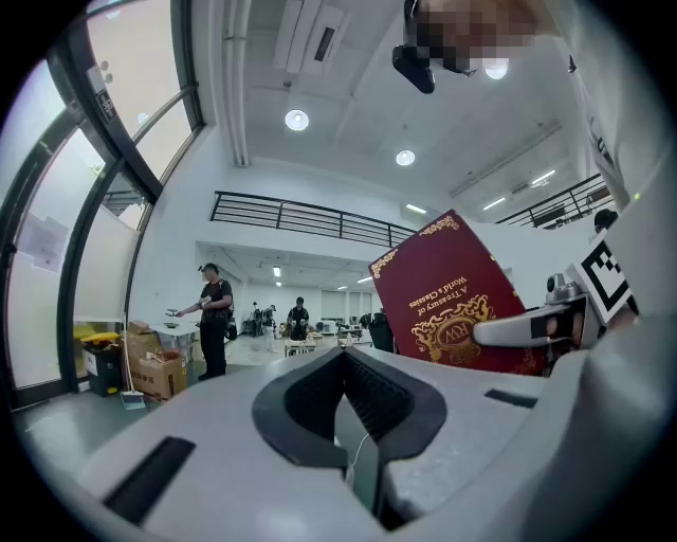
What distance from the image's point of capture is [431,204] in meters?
5.797

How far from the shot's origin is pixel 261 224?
3452mm

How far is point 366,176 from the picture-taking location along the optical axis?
4798 millimetres

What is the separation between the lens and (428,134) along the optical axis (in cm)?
359.1

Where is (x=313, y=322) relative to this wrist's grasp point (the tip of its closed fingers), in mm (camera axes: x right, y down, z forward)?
(-1407, 2783, 8052)

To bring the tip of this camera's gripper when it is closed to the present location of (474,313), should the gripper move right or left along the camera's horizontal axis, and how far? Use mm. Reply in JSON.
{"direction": "right", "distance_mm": 149}

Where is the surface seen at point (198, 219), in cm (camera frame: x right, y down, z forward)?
(-299.3, -104.6, 263.6)

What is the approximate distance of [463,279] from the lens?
0.169m

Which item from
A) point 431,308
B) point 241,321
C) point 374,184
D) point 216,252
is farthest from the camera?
point 241,321

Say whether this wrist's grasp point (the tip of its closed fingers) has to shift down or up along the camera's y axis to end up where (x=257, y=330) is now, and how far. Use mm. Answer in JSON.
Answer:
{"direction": "down", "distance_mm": 2913}

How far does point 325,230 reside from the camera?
3989mm

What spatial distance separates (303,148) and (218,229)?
132.96 inches

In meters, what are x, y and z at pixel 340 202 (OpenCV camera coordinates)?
(0.003, -1.911, 4.382)

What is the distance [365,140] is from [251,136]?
343.3 centimetres

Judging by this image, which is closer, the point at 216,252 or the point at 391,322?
the point at 391,322

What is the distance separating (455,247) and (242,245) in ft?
11.977

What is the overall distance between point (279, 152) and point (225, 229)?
2.742 m

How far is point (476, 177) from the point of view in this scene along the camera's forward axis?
4710 millimetres

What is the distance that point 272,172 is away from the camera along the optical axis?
3.912 metres

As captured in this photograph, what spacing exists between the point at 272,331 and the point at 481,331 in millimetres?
5843

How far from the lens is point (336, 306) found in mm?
8416

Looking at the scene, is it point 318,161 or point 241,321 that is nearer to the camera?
point 318,161

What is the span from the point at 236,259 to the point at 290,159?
3.738 m

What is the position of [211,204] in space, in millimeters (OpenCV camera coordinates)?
(-3078, -1537, 3046)

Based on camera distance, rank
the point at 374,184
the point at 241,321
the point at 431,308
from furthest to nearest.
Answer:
the point at 241,321, the point at 374,184, the point at 431,308

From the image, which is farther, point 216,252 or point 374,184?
point 374,184

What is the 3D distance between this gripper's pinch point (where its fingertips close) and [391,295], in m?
0.156
